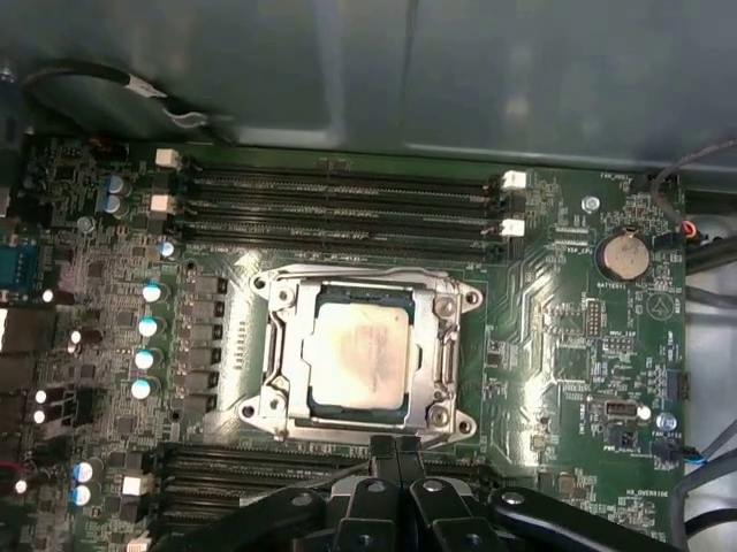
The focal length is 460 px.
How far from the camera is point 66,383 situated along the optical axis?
0.20 meters

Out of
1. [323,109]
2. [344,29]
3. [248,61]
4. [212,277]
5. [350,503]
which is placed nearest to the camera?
[350,503]

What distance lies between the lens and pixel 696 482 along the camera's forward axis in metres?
0.17

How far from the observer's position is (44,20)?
0.13 meters

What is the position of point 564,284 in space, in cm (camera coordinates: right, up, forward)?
(8.9, -0.2, 20.3)

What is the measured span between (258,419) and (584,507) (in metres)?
0.14

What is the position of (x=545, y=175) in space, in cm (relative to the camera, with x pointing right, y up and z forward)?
(8.2, 4.8, 20.8)

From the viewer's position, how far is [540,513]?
101 mm

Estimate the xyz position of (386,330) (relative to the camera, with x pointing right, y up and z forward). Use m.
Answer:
(0.009, -0.021, 0.193)

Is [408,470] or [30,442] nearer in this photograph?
[408,470]

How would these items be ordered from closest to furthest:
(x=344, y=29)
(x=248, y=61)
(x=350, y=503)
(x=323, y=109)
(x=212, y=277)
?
(x=350, y=503)
(x=344, y=29)
(x=248, y=61)
(x=323, y=109)
(x=212, y=277)

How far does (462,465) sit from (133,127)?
0.674 ft

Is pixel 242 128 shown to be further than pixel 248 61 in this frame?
Yes

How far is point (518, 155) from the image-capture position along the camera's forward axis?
202 mm

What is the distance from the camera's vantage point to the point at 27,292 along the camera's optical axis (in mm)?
200

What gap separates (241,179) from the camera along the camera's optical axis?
0.21 m

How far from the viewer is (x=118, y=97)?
0.18 meters

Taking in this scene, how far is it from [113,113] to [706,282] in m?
0.28

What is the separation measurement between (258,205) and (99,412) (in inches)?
4.50

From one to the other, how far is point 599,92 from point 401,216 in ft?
0.29

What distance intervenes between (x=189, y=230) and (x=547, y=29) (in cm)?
15.7

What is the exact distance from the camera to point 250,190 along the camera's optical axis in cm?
20.4

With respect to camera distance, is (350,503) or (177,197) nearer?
(350,503)
